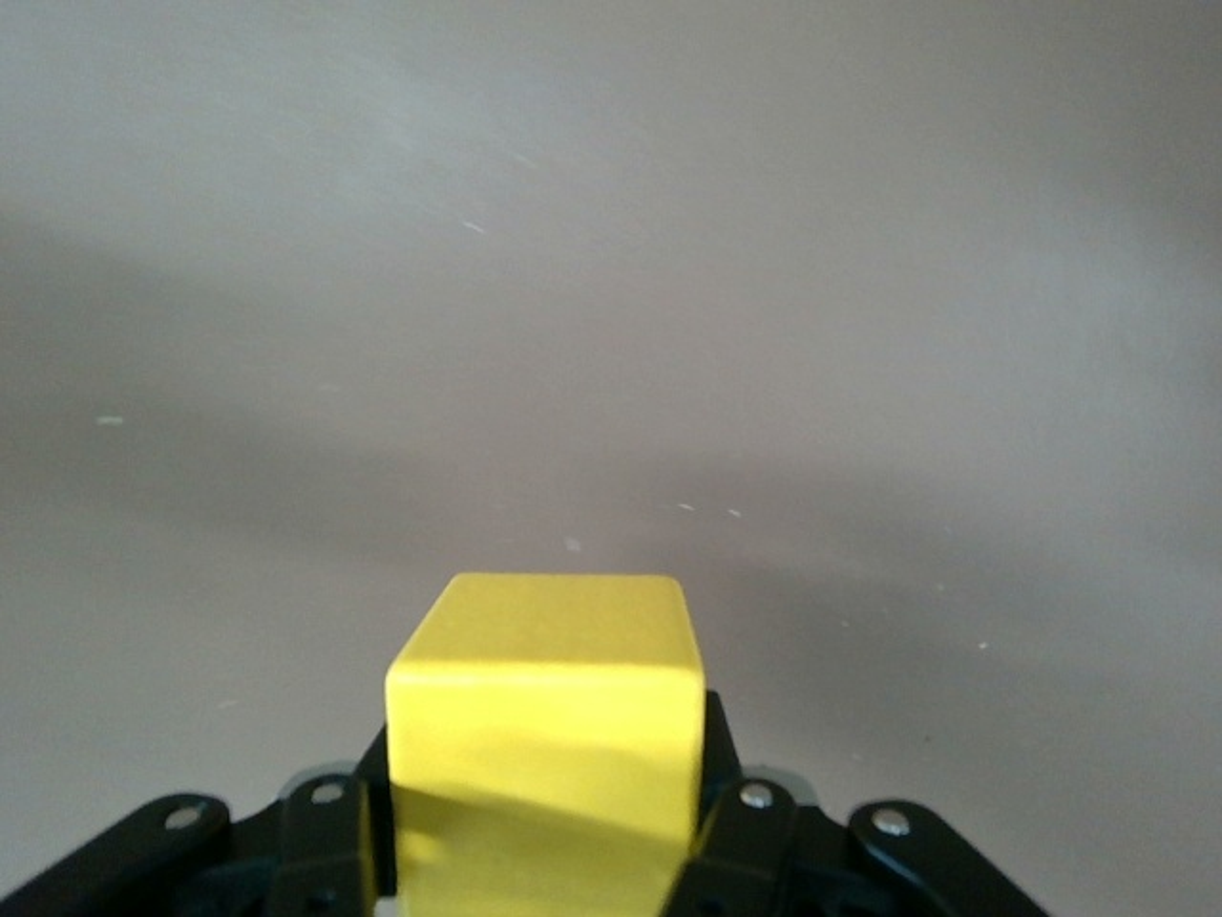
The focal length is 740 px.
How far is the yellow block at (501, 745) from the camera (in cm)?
12.3
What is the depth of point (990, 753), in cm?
35.0
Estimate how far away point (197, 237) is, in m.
0.316
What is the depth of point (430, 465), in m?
0.333
